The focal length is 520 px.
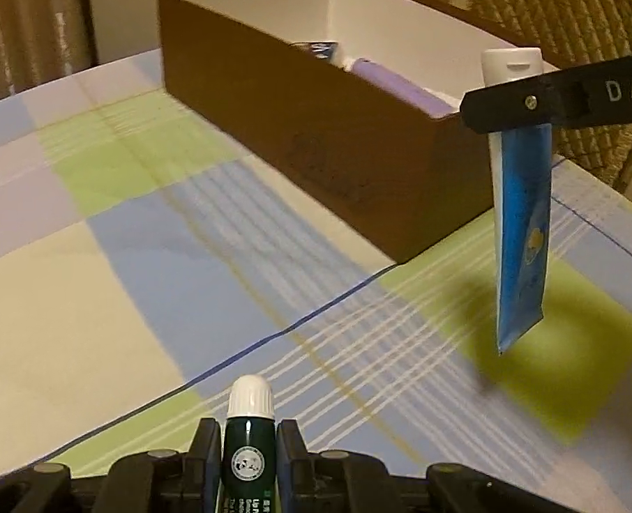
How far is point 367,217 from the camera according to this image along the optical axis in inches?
14.75

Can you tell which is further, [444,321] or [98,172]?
[98,172]

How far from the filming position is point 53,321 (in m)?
0.30

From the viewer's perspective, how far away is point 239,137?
18.19 inches

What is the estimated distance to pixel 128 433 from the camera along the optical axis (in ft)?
0.83

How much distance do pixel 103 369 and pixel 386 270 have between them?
0.20m

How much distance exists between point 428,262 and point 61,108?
0.41 metres

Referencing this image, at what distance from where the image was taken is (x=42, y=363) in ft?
0.90

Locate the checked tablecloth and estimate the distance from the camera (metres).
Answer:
[18, 293], 0.312 metres

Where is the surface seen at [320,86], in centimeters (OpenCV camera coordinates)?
(0.5, -11.8, 34.9)

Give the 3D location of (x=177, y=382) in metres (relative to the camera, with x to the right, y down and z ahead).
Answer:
(-0.078, 0.071, 0.280)

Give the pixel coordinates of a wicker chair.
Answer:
[583,14]

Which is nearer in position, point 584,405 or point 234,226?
point 584,405

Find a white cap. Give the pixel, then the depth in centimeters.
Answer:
(251, 398), 14.2 centimeters

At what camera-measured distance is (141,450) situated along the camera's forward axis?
24.6 centimetres

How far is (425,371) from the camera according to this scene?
30.2 centimetres

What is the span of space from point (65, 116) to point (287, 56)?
0.894ft

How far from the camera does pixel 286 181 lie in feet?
1.41

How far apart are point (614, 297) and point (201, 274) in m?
0.32

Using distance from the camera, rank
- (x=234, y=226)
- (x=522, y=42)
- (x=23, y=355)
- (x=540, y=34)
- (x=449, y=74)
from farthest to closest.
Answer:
(x=540, y=34)
(x=449, y=74)
(x=522, y=42)
(x=234, y=226)
(x=23, y=355)

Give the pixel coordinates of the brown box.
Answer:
(332, 153)
